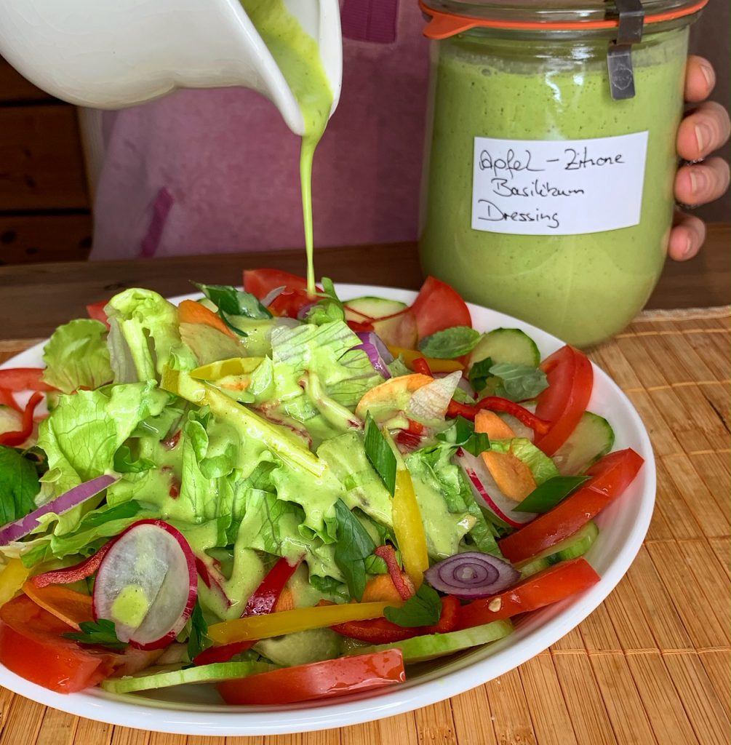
Roughly how far is the tomato wedge at (317, 679) from the red onion ring at (471, 575) in the actual scene? Measure in millimetres. Digits only.
70
Roughly how far is the cucumber slice at (185, 676) from the yellow bell pepper strip at (293, 621) in the actual scene? Measure in millimetres. Digits only.
41
Roughly how far is the point at (16, 557) from the radish slice at (148, 584) in the actual scene? Measure in millimetres. Digits only.
60
Roughly how far is the point at (690, 531) from the point at (594, 169) in the actual scene? Measure in millimetres. Digits only.
155
Given 300 mm, is the red onion ring at (471, 575) nearer the camera than that? True or false?
False
What's the distance from my viewpoint to the point at (690, 531)? Measure in millimetres. Digits only.
501
For this image, determine the depth of the yellow bell pepper strip at (293, 621). Measure in millimetres. Digits only.
414
